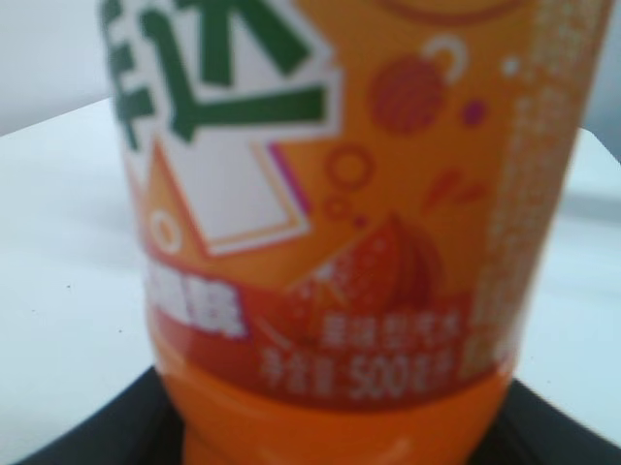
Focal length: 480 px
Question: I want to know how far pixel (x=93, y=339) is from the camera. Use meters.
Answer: 0.298

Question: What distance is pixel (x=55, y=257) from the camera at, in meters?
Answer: 0.363

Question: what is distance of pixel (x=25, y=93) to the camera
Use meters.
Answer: 0.575

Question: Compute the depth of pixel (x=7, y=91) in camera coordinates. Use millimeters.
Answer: 559

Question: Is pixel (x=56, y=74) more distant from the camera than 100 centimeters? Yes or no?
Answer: no

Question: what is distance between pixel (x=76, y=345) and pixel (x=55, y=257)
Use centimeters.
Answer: 9.8

